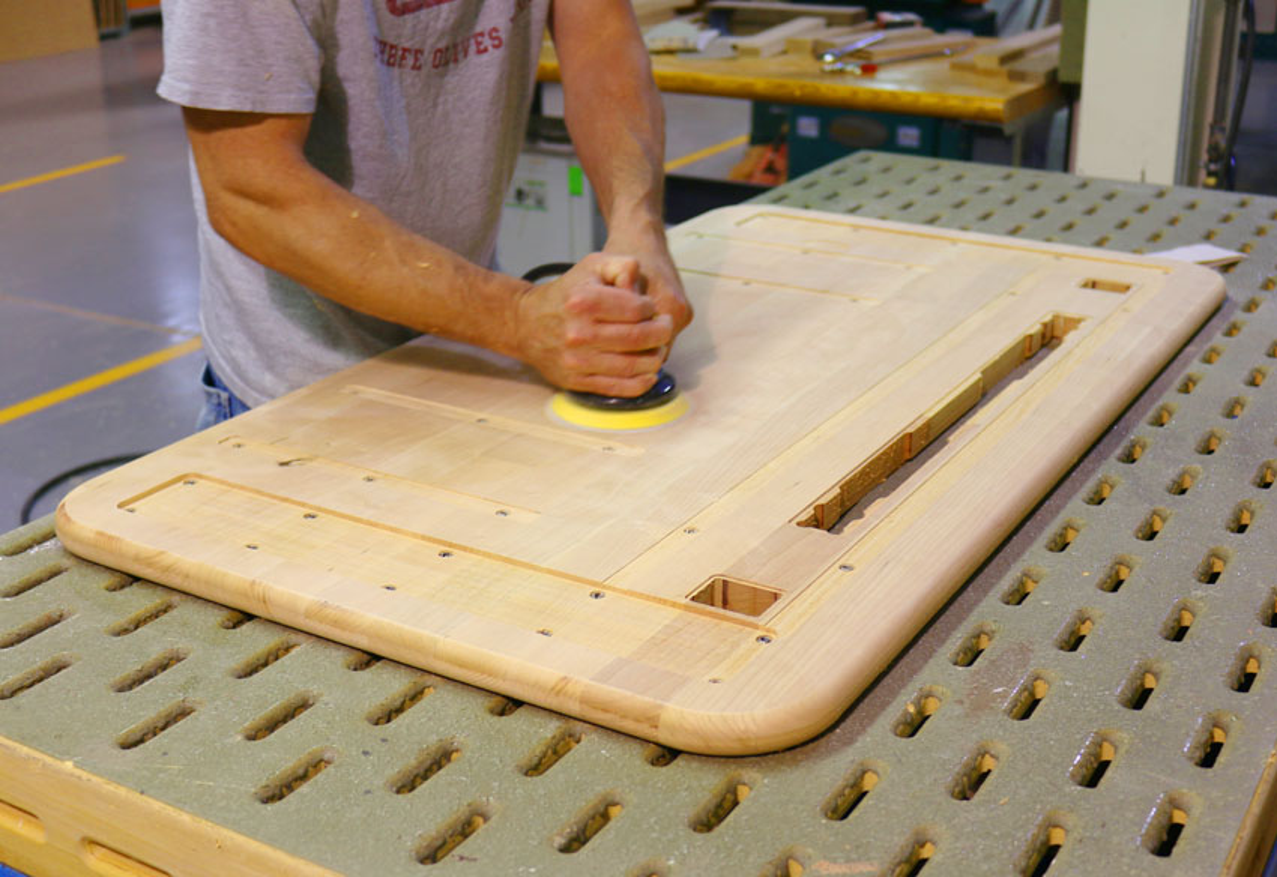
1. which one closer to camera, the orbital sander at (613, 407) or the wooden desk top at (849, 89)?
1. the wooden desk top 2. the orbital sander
2. the orbital sander
